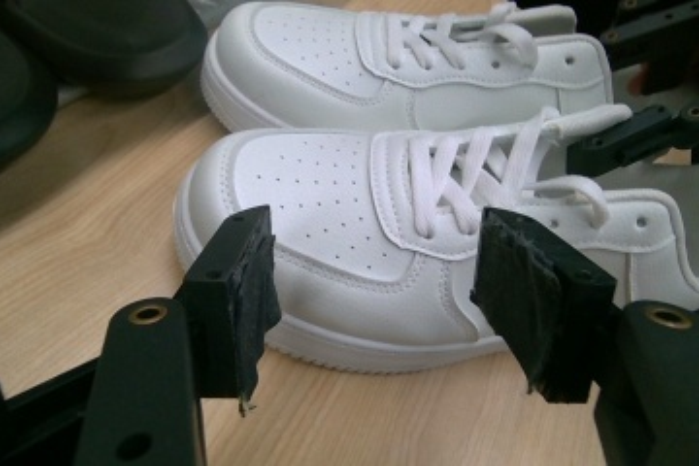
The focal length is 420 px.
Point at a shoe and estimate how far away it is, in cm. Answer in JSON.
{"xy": [311, 66], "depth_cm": 20.5}
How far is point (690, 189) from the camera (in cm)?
19.1
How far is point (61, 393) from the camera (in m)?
0.065
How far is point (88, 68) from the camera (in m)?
0.196
